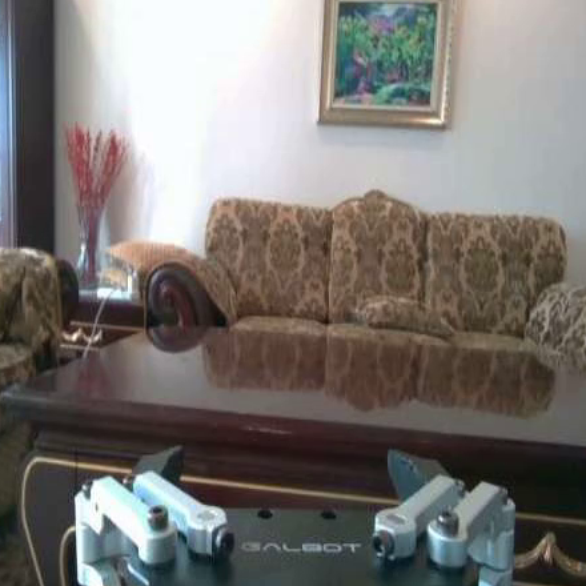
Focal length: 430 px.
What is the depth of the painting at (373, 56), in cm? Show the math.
True span ≈ 76.9 cm
Endpoints: (324, 54), (449, 61)
Apparent span = √((449 − 324)² + (61 − 54)²) = 125 px
Distance from the camera = focal length × true span / apparent span = 430 × 76.9 / 125 = 264.5 cm
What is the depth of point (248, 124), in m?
2.82
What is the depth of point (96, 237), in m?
2.79
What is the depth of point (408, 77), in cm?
269.3
